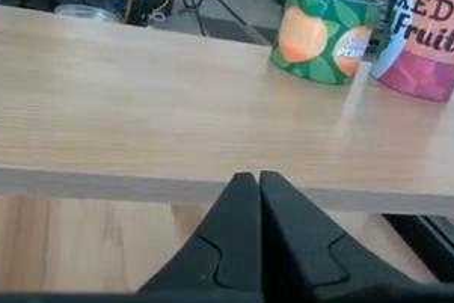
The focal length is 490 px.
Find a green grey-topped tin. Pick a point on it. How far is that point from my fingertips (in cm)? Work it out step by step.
Where the fingertips would meet: at (247, 197), depth ≈ 10.9 cm
Green grey-topped tin: at (332, 12), depth ≈ 33.2 cm
Forward = object depth - fingertip depth = 33.2 - 10.9 = 22.3 cm
Right of the fingertips ≈ 8.0 cm
Down from the fingertips ≈ -8.8 cm
Total distance = √(forward² + right² + down²) = √(22.3² + 8.0² + (-8.8)²) = 25.3 cm
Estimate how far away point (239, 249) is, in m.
0.068
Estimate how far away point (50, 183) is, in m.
0.186
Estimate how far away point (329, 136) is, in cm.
26.7
